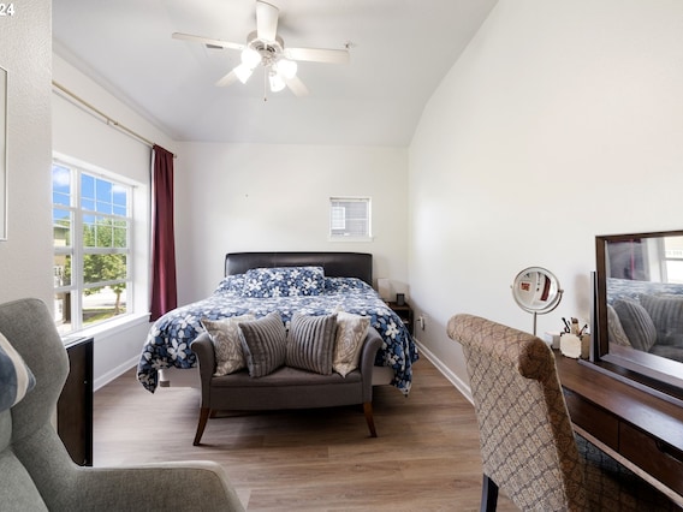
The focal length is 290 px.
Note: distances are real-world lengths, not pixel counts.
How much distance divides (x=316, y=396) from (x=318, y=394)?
1 centimetres

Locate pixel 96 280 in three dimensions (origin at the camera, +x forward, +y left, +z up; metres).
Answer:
(3.04, 2.49, -0.25)

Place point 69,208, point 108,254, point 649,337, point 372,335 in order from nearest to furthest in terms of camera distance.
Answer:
point 649,337 < point 372,335 < point 69,208 < point 108,254

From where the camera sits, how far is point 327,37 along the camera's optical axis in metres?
2.44

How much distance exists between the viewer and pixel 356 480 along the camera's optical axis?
164 cm

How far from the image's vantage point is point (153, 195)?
3.56 metres

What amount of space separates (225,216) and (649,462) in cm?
427

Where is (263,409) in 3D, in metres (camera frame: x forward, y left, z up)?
(1.95, 0.51, -1.01)

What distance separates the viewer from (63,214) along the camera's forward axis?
2.69 metres

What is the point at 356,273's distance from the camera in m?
4.06

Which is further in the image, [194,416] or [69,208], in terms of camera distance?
[69,208]

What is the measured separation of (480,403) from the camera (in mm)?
1121

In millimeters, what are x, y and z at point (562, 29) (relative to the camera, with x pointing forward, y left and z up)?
(1581, -1198, 1229)

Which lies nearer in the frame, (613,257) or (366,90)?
(613,257)

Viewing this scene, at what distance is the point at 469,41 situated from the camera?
249cm

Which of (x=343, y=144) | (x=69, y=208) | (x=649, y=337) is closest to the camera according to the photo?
(x=649, y=337)

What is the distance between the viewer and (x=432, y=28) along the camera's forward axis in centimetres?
235

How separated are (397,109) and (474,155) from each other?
60.1 inches

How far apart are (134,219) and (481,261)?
384 cm

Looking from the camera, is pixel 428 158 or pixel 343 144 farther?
pixel 343 144

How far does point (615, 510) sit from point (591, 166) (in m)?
1.39

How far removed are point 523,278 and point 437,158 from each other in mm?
2039

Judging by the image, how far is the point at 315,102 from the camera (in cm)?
344
